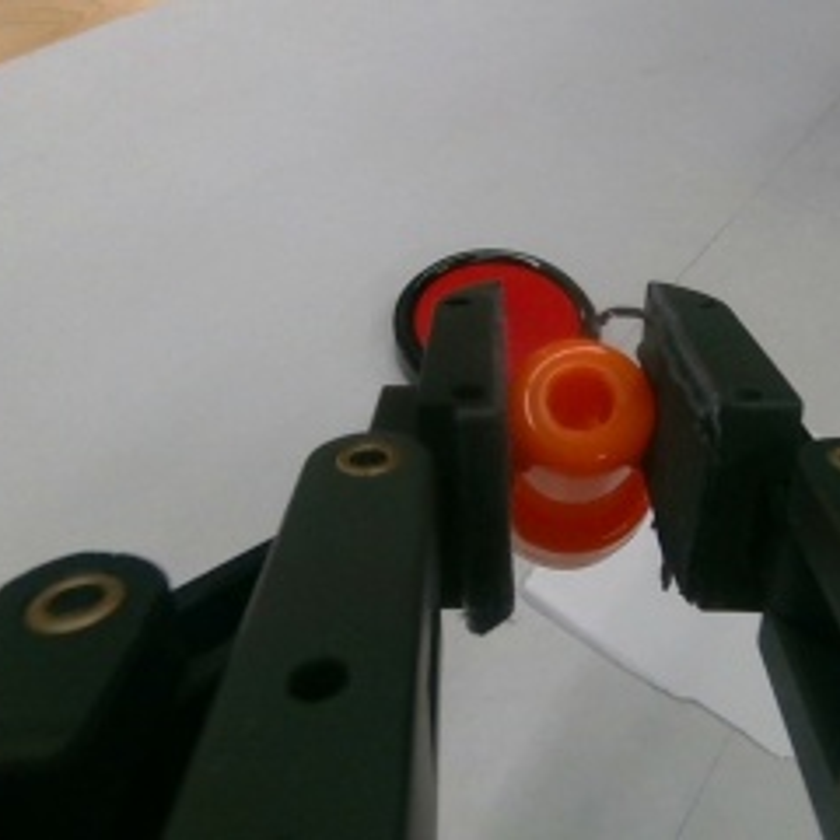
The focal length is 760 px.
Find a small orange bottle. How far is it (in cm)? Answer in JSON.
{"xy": [579, 390], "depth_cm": 10.6}
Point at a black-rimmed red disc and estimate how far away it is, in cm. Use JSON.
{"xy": [551, 309], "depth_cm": 25.8}
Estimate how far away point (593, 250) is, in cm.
29.7
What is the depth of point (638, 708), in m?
0.194
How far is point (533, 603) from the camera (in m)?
0.208
